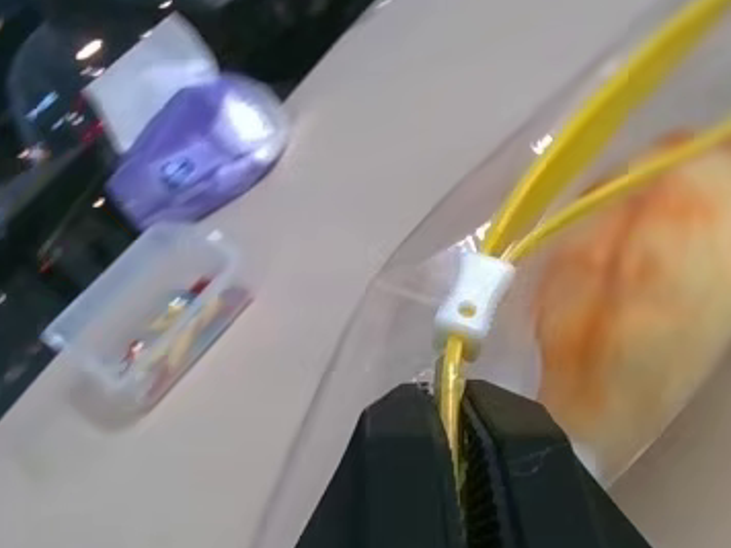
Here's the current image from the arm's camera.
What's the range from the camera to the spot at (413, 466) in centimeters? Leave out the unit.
7.4
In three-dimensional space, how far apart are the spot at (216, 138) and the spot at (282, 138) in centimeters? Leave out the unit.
5.5
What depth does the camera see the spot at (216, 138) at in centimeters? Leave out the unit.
63.1
